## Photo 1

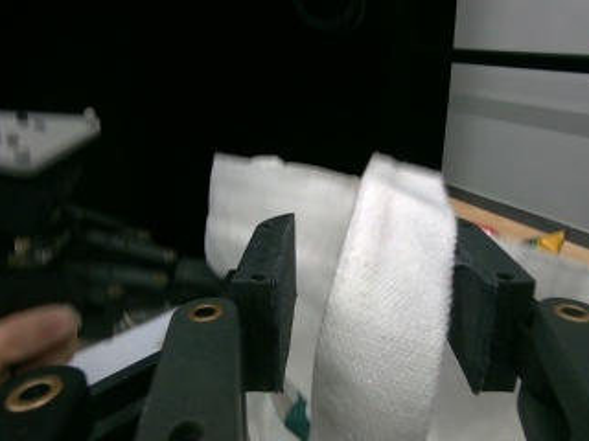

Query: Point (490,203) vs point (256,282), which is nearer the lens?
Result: I'd say point (256,282).
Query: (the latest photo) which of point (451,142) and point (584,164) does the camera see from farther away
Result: Point (451,142) is the more distant one.
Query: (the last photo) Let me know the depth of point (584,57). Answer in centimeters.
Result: That's 89 centimetres.
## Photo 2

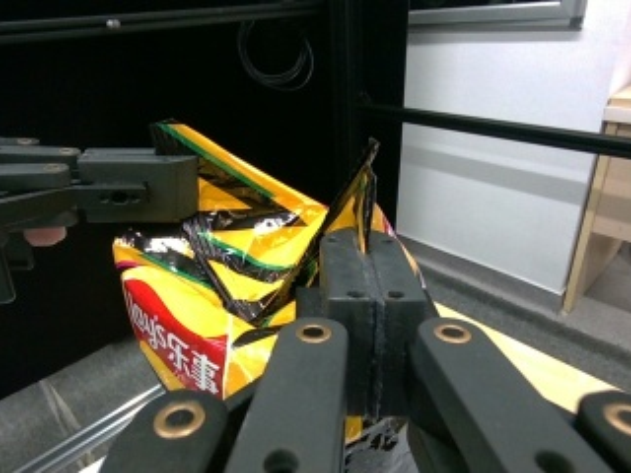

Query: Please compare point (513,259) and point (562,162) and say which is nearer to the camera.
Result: That's point (562,162).
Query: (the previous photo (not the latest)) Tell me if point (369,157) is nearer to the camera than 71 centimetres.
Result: No.
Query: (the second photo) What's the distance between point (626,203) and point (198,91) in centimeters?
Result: Somewhere around 131 centimetres.
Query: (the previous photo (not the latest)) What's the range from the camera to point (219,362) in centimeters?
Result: Close to 6 centimetres.
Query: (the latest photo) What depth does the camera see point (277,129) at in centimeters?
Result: It's 145 centimetres away.
